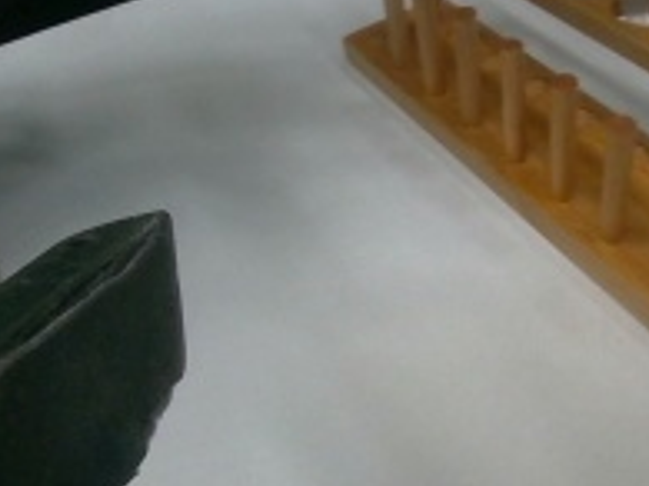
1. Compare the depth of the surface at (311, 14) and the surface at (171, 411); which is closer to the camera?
Of the surface at (311, 14) and the surface at (171, 411), nearest the camera position is the surface at (171, 411).
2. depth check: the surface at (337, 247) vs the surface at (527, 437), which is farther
Of the two, the surface at (337, 247) and the surface at (527, 437), the farther is the surface at (337, 247).
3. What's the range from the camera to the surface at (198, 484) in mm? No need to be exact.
The camera sees the surface at (198, 484) at a depth of 253 millimetres.
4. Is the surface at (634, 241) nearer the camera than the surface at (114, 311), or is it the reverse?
For the surface at (634, 241) versus the surface at (114, 311), closer to the camera is the surface at (114, 311).
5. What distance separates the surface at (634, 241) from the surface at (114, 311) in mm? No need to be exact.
distance from the surface at (634, 241) to the surface at (114, 311) is roughly 231 millimetres
